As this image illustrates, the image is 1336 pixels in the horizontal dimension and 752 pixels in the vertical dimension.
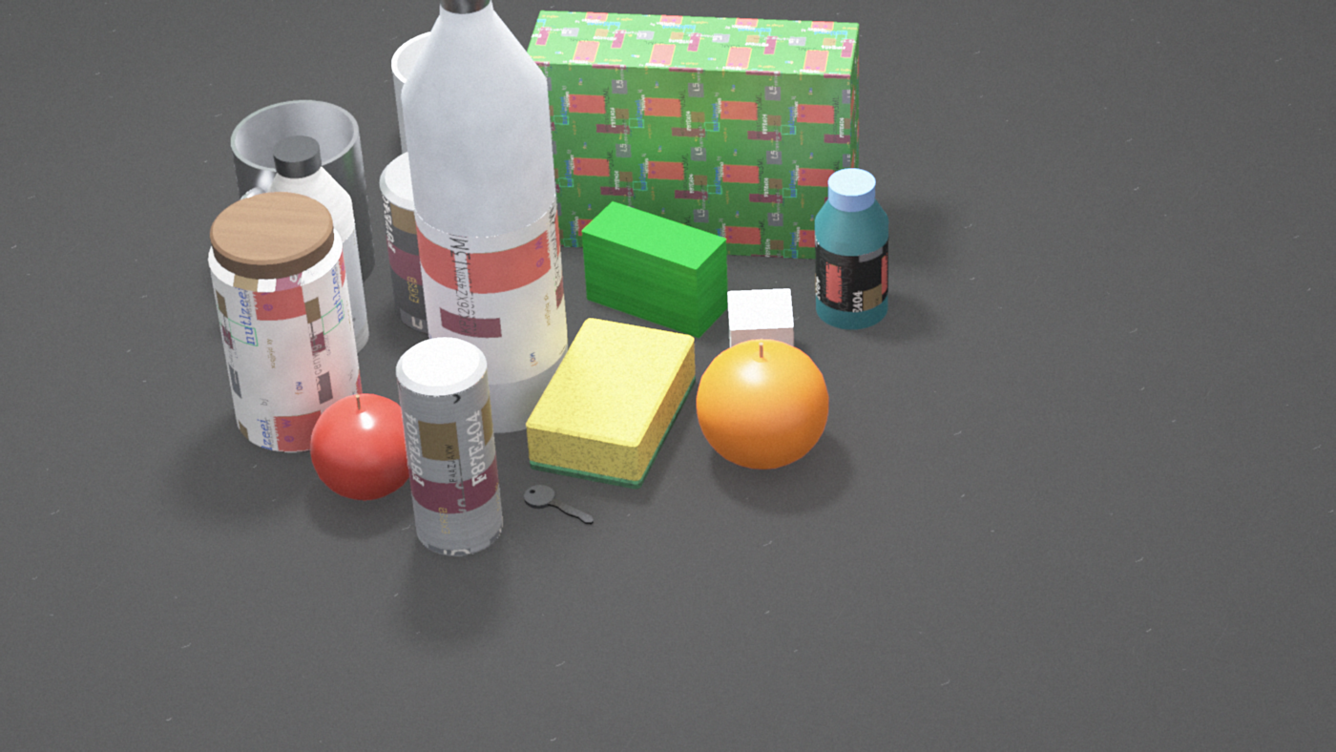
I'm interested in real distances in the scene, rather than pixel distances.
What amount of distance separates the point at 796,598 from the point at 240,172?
19.48 inches

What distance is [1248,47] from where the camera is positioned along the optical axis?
216.2 centimetres

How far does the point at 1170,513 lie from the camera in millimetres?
1758

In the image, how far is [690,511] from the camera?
1777 millimetres

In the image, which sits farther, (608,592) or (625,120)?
(625,120)

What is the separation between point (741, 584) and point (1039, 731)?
0.209 m

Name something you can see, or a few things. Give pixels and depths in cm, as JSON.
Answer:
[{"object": "can", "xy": [449, 446], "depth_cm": 169.4}, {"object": "jar", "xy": [282, 316], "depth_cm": 176.1}]

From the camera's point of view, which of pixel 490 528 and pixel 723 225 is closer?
pixel 490 528

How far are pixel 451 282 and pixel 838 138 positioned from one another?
29.8cm

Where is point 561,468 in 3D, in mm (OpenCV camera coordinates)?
(-67, 58, 1805)

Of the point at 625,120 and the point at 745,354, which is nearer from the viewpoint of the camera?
the point at 745,354

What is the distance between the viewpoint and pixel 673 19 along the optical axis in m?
1.939

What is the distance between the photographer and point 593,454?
1.788 metres

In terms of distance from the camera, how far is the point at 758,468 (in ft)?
5.856

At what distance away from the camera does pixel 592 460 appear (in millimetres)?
1791

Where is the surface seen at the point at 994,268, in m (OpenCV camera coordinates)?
(0.223, -0.073, 1.959)

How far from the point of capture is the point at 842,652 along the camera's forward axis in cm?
167.6

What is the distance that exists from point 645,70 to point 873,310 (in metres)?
0.219
